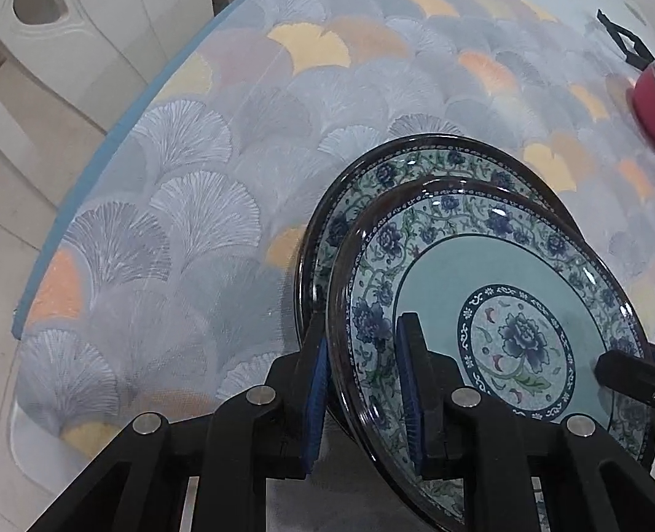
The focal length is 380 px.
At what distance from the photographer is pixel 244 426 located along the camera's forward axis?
7.1 centimetres

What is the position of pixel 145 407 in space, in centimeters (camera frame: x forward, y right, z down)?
(13.8, -7.7, 6.0)

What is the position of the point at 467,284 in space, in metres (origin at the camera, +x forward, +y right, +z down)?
(0.145, 0.056, 0.008)

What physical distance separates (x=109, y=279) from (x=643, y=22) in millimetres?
1173

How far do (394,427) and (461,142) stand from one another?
14.2 centimetres

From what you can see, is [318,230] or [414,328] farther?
[318,230]

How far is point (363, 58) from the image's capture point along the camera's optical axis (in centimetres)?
21.7

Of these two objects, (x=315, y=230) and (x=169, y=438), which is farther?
(x=315, y=230)

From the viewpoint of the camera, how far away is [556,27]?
31.7 cm

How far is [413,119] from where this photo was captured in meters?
0.211

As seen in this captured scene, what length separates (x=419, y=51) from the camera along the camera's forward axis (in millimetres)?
233

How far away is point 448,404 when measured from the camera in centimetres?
7.5

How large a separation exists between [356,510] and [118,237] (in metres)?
0.162

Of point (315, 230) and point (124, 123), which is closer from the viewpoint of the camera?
point (315, 230)

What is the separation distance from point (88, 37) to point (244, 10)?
0.140m

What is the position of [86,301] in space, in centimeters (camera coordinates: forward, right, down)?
(14.1, -10.6, 1.8)

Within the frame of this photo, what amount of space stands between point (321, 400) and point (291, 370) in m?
0.011

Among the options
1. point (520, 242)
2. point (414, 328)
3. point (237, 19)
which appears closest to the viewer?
point (414, 328)

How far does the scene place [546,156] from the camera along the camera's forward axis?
236mm

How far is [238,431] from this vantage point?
0.069 metres

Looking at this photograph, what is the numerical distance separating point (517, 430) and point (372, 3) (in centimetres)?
29.4

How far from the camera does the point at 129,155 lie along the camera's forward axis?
0.162 metres

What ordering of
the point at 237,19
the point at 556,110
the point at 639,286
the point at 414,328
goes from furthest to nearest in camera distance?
1. the point at 556,110
2. the point at 639,286
3. the point at 237,19
4. the point at 414,328
